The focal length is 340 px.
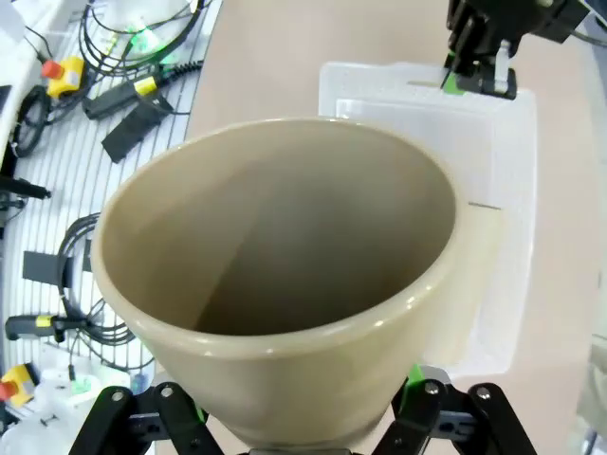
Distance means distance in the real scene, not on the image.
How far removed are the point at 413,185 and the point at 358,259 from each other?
0.141 feet

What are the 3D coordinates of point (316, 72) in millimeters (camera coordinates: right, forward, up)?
(15, 407, 215)

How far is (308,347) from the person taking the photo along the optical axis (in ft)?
0.178

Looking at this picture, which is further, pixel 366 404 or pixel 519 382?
pixel 519 382

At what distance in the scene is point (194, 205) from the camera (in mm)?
115

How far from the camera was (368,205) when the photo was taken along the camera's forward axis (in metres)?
0.118

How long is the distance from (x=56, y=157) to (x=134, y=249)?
0.699m

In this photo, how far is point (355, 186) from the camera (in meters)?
0.118

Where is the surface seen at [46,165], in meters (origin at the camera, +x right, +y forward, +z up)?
(-0.551, 0.578, 0.159)

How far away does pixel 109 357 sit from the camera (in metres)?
0.535

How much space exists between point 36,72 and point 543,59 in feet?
3.405

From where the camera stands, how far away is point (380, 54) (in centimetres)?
40.5

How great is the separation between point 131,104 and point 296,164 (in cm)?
59.9

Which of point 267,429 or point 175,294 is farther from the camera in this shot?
point 175,294

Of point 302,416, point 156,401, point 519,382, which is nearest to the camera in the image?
point 302,416

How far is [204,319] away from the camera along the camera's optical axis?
0.427 feet

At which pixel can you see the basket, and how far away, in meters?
(493, 161), 0.383 meters

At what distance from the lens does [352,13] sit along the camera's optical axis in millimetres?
413
